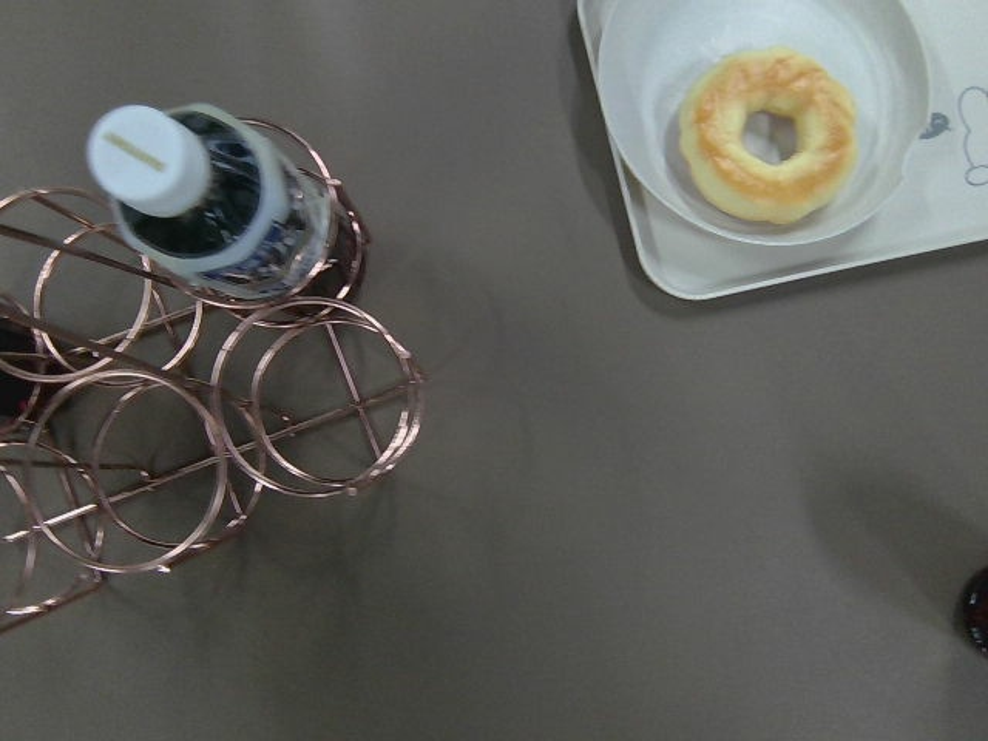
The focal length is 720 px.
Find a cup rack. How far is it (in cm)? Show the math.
Position in the image: (125, 500)
Edges: (101, 198), (224, 539)
Size in the image = sqrt((224 - 101)^2 + (539 - 198)^2) = 363 px
Actual size ≈ 21.7 cm
Depth = focal length * actual size / size in the image = 720 * 21.7 / 363 = 43.0 cm
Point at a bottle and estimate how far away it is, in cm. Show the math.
Position in the image: (207, 199)
Edges: (162, 266), (251, 127)
Size in the image = sqrt((251 - 162)^2 + (266 - 127)^2) = 165 px
Actual size ≈ 5.8 cm
Depth = focal length * actual size / size in the image = 720 * 5.8 / 165 = 25.3 cm
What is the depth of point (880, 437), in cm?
43.2
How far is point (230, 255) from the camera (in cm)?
25.4
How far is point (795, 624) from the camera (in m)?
0.42
